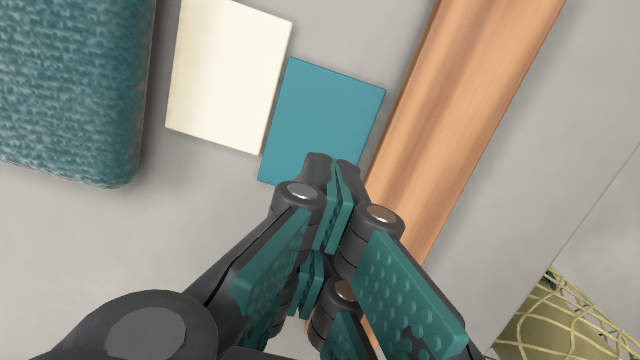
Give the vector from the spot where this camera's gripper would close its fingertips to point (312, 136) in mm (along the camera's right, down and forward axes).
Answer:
(-6, -58, 148)

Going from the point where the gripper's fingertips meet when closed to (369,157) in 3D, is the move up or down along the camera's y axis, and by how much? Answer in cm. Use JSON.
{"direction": "up", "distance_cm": 4.0}

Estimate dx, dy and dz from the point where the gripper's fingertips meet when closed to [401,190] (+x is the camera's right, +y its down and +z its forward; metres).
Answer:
(0.078, -0.008, 0.151)

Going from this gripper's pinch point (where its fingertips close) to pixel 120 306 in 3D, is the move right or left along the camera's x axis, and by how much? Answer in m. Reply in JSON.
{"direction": "left", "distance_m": 0.023}

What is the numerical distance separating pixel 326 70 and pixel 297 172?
0.319 feet

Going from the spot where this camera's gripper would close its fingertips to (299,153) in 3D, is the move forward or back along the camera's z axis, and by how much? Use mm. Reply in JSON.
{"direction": "forward", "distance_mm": 154}

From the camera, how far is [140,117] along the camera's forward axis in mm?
253

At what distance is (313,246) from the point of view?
9.7 centimetres

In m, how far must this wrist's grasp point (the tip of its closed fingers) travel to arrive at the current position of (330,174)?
0.028

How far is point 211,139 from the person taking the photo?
10.92 inches

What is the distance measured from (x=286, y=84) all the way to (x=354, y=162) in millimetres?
95

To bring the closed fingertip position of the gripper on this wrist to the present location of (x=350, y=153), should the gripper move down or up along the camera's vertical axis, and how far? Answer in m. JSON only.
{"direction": "up", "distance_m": 0.043}

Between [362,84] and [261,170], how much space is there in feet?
0.404

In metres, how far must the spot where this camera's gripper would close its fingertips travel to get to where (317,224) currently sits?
0.043

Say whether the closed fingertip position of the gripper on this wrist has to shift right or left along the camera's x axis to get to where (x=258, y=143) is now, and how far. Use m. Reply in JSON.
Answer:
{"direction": "left", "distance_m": 0.056}

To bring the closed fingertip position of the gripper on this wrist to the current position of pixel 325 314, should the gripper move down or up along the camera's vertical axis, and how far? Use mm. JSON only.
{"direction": "down", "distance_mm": 26}

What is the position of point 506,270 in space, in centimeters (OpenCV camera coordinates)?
(21.1, 10.2, 33.6)

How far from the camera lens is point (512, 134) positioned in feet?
0.916

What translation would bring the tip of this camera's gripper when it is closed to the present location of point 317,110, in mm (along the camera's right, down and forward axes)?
(-1, -80, 139)

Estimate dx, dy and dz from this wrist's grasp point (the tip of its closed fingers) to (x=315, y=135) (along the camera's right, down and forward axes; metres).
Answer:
(-0.003, -0.059, 0.148)
